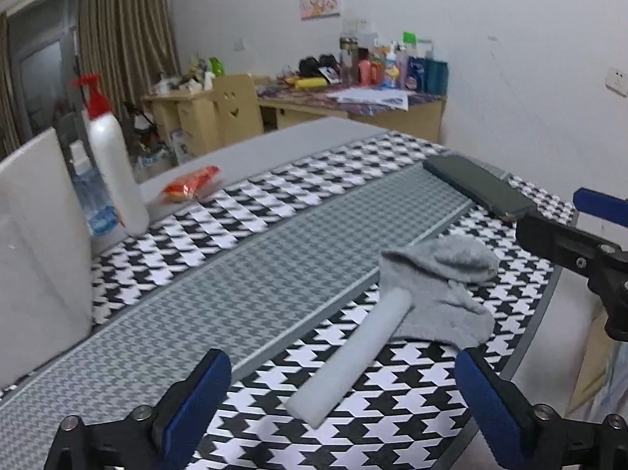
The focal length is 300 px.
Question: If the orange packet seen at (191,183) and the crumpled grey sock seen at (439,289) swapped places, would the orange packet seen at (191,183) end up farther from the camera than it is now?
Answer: no

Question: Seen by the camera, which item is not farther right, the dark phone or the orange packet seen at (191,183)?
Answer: the orange packet

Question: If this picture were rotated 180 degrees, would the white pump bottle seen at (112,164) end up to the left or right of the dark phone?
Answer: right

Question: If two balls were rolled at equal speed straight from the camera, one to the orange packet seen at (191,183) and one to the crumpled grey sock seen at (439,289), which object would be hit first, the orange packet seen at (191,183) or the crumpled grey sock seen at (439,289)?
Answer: the crumpled grey sock

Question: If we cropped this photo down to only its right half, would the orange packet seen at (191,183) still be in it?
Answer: no

